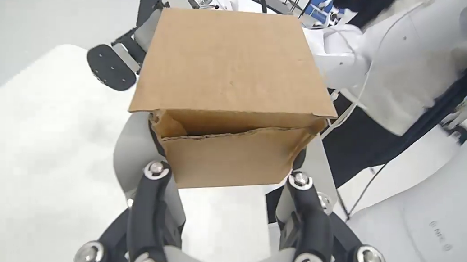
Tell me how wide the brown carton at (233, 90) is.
Approximately 9 cm.

